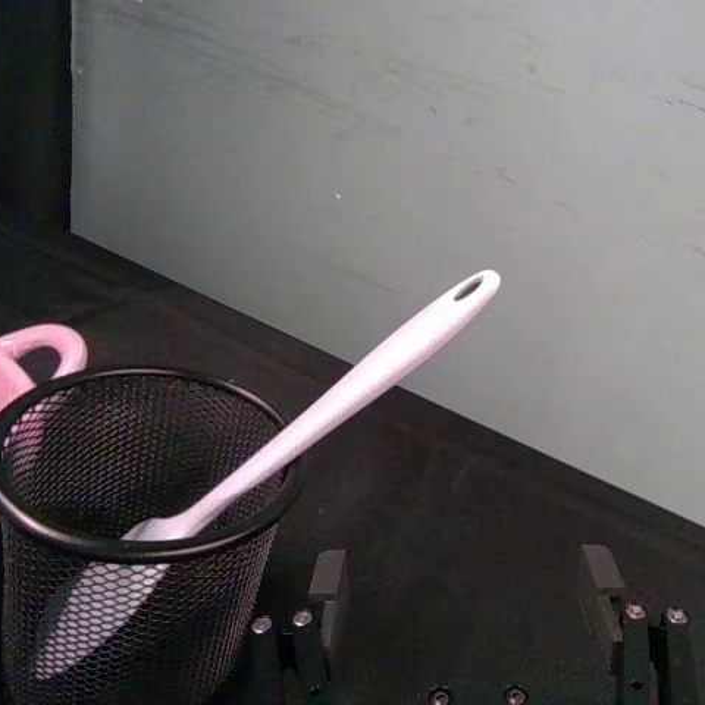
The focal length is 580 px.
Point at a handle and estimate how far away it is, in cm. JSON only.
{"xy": [442, 319], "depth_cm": 17.8}
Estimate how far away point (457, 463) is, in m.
0.383
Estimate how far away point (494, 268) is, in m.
0.713
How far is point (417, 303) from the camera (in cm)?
76.1
